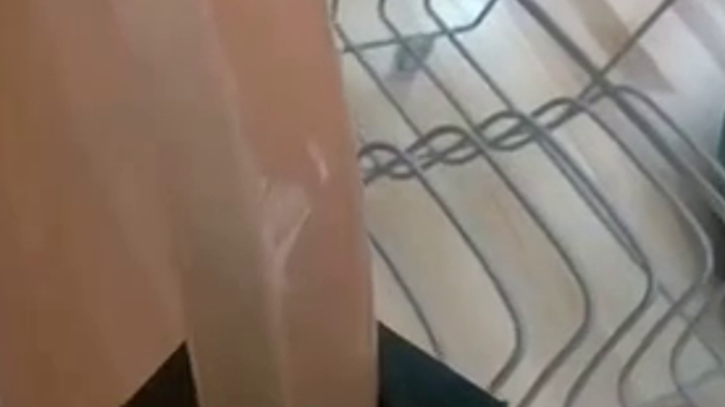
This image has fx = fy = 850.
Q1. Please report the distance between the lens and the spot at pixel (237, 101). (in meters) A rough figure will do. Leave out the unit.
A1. 0.06

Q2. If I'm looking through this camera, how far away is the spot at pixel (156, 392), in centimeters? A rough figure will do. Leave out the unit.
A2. 8

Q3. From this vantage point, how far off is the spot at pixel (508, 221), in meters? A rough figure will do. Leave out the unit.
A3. 0.36

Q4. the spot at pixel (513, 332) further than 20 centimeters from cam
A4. yep

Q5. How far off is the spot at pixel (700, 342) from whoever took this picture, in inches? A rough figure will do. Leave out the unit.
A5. 14

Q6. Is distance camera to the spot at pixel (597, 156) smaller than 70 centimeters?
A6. yep

